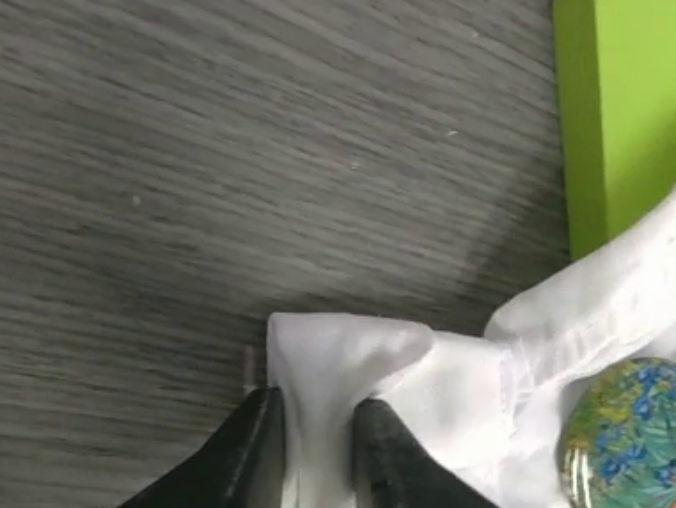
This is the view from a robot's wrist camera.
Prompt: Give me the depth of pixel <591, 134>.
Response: 16.4 centimetres

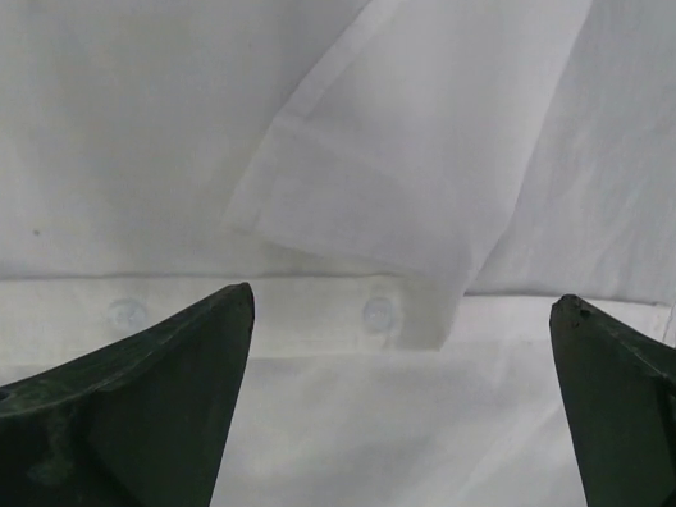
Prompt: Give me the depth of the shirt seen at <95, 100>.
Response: 17.7 centimetres

